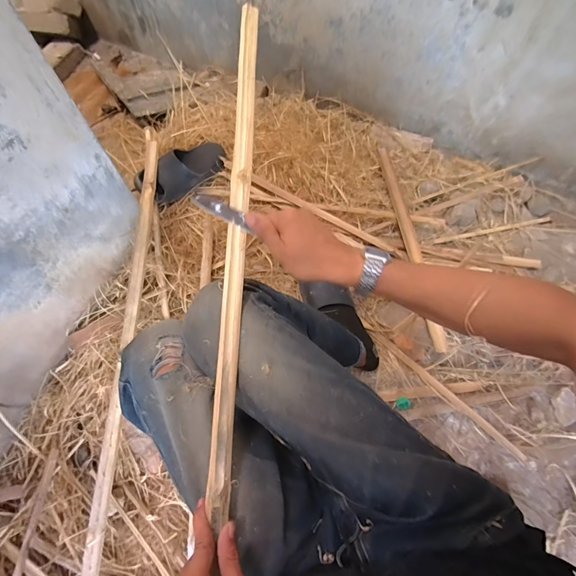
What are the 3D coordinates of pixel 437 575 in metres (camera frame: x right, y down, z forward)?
(0.155, 0.299, 0.337)

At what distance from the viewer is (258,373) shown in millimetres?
388

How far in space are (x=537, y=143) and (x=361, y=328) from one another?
2.583 ft

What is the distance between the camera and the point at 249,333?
39.9 centimetres

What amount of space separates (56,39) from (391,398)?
175.5 cm

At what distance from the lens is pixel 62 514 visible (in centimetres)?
70.7

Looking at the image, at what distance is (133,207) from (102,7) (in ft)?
3.208

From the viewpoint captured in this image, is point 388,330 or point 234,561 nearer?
point 234,561

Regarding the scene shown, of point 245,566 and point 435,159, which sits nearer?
point 245,566

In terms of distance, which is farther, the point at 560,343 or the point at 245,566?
the point at 245,566

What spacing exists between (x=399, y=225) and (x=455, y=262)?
0.629ft

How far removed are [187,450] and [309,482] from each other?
7.37 inches

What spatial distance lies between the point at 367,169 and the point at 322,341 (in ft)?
2.430

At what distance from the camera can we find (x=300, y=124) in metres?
1.076

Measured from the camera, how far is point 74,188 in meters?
0.677

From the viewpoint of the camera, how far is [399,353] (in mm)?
848

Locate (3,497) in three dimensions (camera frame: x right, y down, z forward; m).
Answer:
(-0.642, 0.473, 0.728)

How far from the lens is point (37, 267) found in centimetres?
66.7

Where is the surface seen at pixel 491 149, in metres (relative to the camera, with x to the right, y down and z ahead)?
(0.657, -0.445, 1.072)

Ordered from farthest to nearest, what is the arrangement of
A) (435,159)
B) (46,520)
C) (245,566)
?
1. (435,159)
2. (46,520)
3. (245,566)

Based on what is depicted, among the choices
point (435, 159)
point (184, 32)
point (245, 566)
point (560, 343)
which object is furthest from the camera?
point (184, 32)

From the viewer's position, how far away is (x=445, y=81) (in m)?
0.966

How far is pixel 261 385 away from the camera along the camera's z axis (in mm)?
386
